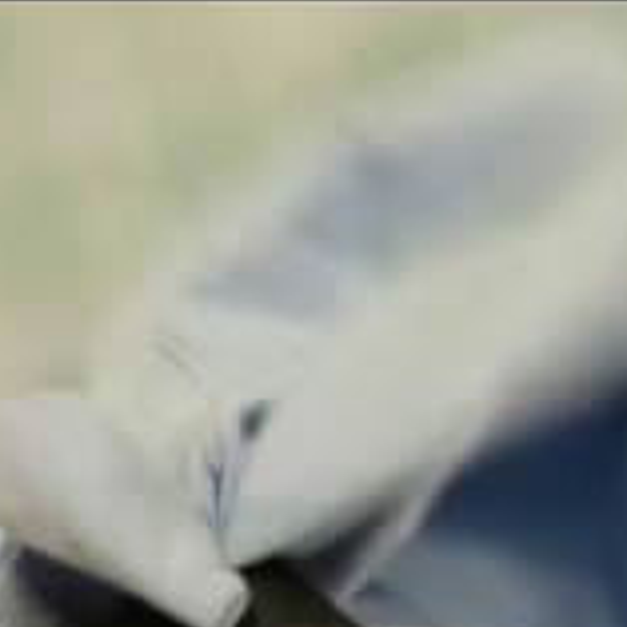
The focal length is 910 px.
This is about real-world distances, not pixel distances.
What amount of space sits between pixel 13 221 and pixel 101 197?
0.04 m

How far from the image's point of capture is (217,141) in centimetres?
34.5

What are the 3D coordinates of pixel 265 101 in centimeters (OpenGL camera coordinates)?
(-1.8, 7.8, -34.4)

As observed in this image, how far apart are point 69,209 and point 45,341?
0.05 m

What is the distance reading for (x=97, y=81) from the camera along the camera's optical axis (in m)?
0.35

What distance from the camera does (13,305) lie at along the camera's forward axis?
0.35 metres

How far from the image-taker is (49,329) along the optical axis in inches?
13.82

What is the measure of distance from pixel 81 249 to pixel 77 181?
0.03 m

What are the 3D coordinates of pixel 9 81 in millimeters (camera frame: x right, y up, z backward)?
(-118, 90, -354)

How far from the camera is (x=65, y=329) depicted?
0.35m

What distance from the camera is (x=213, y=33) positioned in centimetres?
34.3

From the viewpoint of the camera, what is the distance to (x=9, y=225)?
35.3 cm

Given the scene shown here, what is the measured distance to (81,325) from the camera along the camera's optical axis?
34.9cm

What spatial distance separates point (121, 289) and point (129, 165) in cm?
4.7

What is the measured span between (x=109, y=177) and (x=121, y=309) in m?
0.05

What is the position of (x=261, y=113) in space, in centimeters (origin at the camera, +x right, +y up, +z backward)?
(-1.9, 7.3, -34.4)

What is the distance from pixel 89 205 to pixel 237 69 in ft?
0.25

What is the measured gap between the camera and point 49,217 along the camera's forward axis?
351 mm
